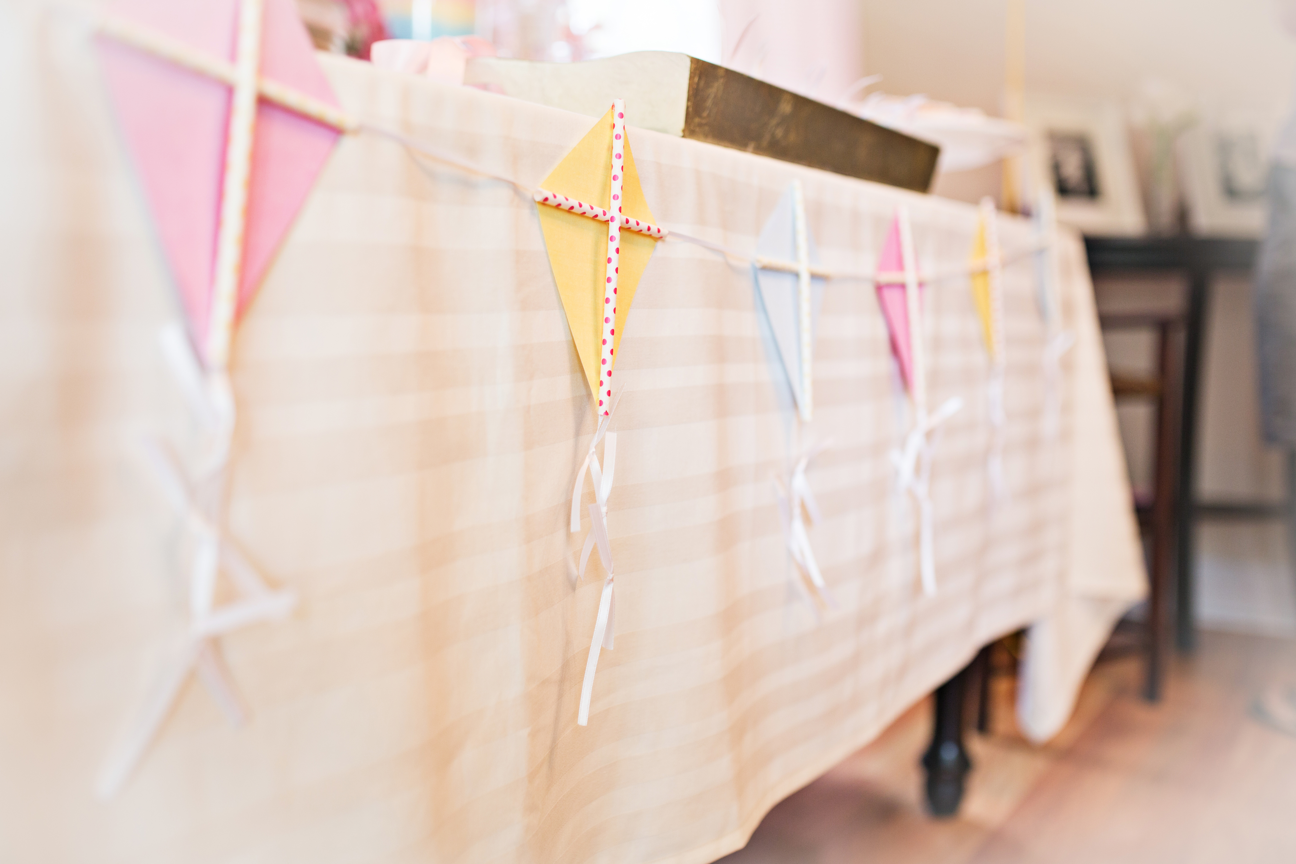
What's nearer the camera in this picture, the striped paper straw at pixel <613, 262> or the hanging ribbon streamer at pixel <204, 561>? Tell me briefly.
The hanging ribbon streamer, I think.
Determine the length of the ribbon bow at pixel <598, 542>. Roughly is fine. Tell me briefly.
It comes to about 20 cm.
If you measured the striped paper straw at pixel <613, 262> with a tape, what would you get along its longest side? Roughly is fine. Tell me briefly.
About 19 cm.
